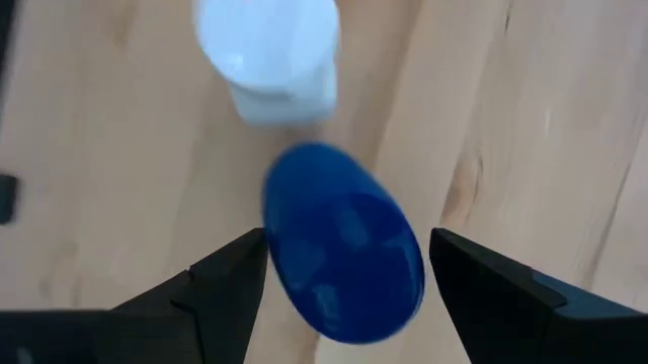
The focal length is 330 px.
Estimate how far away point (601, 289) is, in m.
0.182
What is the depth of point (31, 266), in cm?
17.7
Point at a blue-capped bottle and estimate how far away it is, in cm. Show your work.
Location: (342, 256)
Edge pixels: (279, 276), (399, 208)
Size in the image = √((399 - 279)² + (276 - 208)²) = 138 px
Real size ≈ 3.8 cm
Depth = focal length × real size / size in the image = 330 × 3.8 / 138 = 9.1 cm
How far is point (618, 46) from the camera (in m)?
0.172
